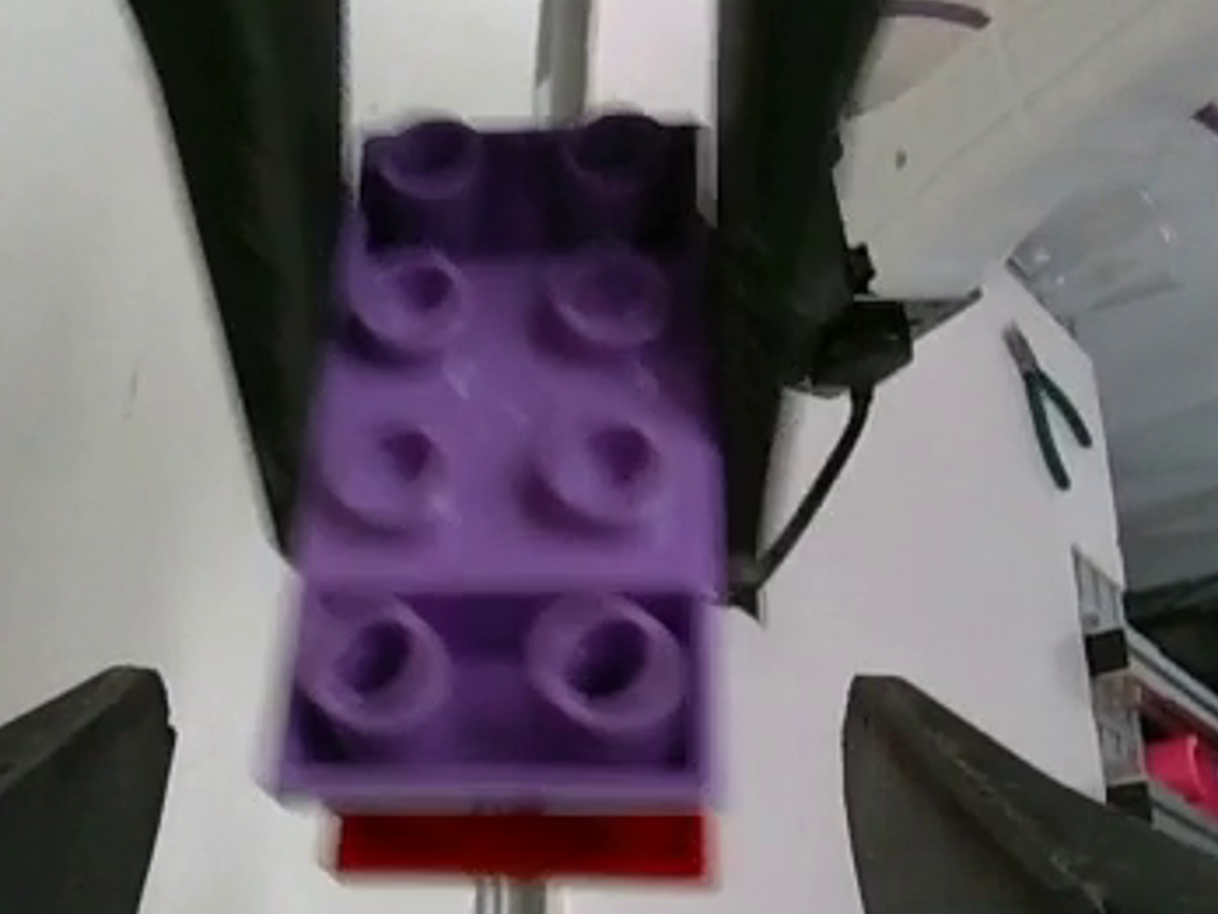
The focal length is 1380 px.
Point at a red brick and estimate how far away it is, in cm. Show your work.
Position in the image: (523, 845)
Opposite edges: (334, 850), (705, 850)
Size in pixels = 705 - 334 = 371 px
True size ≈ 3.0 cm
Distance from the camera = focal length * true size / size in pixels = 1380 * 3.0 / 371 = 11.2 cm
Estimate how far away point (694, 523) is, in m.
0.102
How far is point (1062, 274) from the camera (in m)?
1.080
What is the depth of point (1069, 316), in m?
1.108
